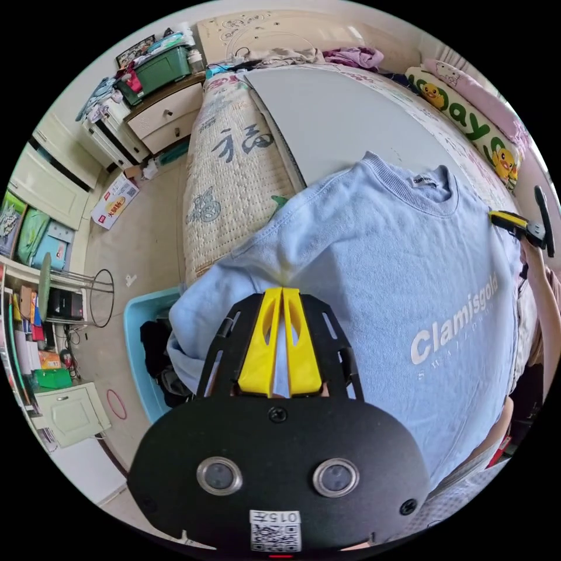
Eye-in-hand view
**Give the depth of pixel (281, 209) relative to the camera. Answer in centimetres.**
Roughly 15.6 cm

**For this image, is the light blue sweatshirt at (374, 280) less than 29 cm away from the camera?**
Yes

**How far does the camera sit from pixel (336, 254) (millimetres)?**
Roughly 162 mm

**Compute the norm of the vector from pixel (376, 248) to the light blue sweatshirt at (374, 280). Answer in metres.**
Roughly 0.037 m

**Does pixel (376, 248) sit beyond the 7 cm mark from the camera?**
Yes

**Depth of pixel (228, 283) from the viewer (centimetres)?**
Roughly 17.3 cm

